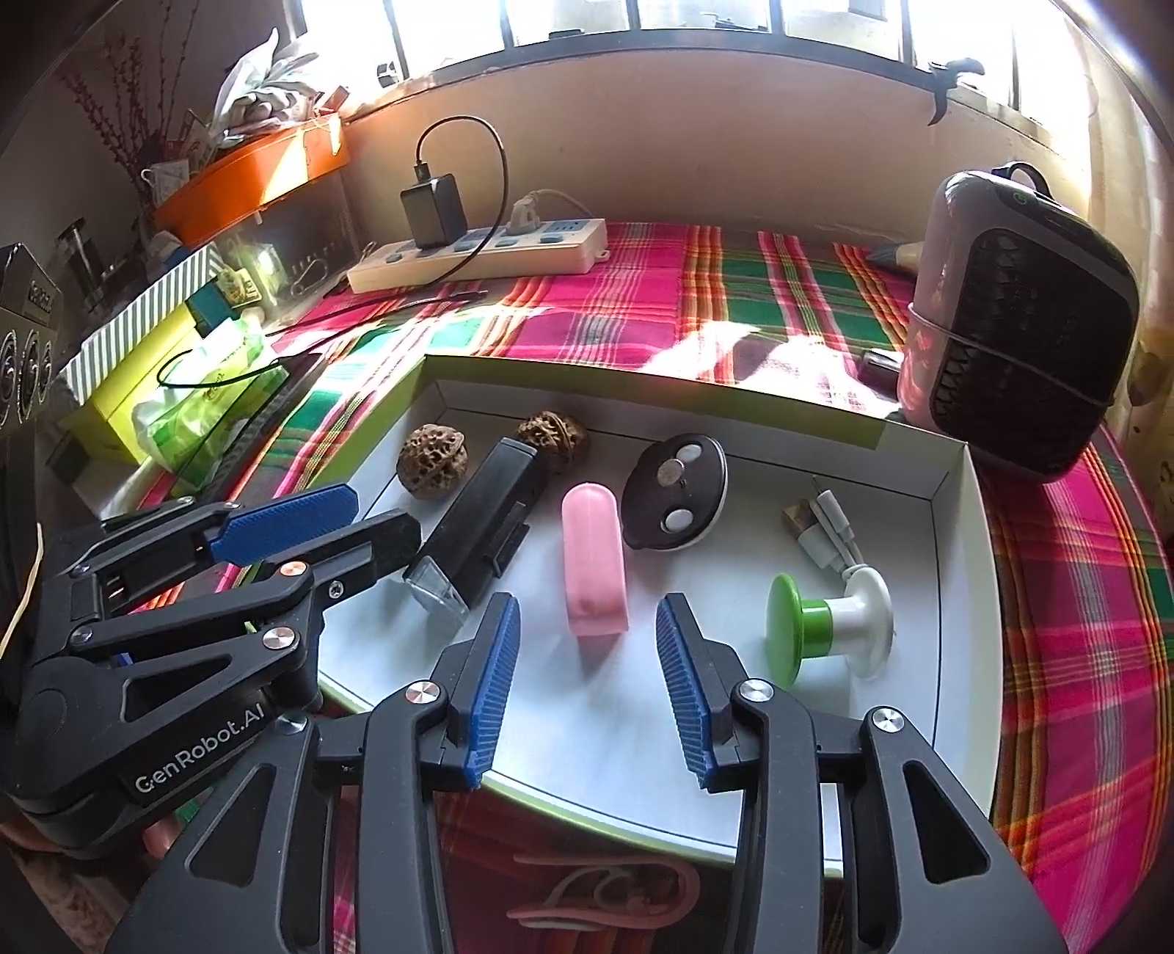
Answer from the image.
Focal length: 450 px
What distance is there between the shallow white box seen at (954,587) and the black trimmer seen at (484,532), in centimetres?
~16.4 centimetres

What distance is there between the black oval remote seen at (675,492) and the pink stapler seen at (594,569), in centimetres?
~4.0 centimetres

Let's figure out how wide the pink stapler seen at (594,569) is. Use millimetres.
~17 millimetres

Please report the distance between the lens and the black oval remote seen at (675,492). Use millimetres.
~149 millimetres

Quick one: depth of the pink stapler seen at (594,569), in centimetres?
~13.0 centimetres

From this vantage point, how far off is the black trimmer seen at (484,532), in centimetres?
~14.4 centimetres

